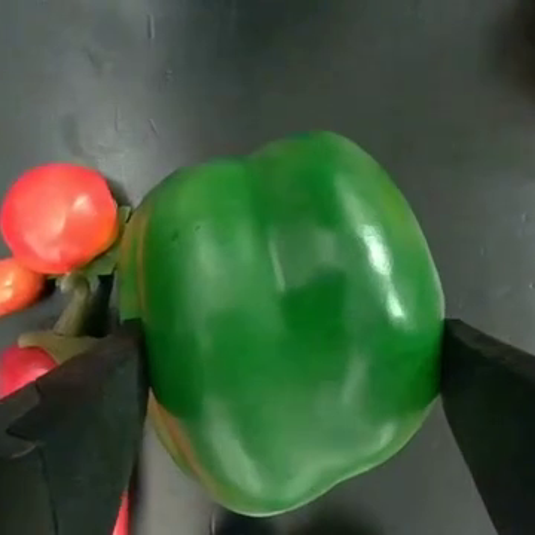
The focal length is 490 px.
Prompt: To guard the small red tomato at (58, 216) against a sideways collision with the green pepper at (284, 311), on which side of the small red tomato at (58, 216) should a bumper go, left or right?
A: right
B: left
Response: A

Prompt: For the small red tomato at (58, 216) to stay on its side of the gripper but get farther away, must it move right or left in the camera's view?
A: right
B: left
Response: B

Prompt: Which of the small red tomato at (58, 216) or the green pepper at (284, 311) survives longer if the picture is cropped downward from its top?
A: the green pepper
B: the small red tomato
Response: A

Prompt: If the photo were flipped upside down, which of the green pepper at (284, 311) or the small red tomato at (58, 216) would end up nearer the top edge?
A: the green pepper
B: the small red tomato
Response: A

